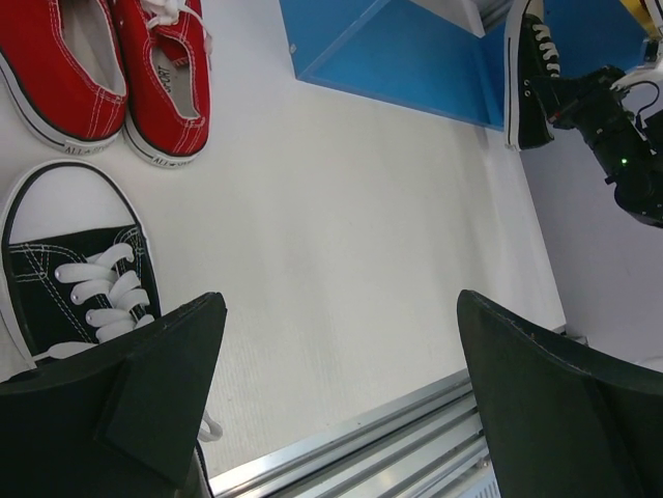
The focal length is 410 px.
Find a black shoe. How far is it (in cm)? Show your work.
Location: (530, 52)
Endpoints: (506, 75), (558, 75)
Apparent span = 558 − 506 = 52 px
True span ≈ 7.8 cm
Depth = focal length × true span / apparent span = 410 × 7.8 / 52 = 61.5 cm
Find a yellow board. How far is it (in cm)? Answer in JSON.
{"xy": [643, 20], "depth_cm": 47.8}
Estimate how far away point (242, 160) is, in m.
0.393
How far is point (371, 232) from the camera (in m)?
0.484
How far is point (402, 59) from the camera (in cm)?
60.0
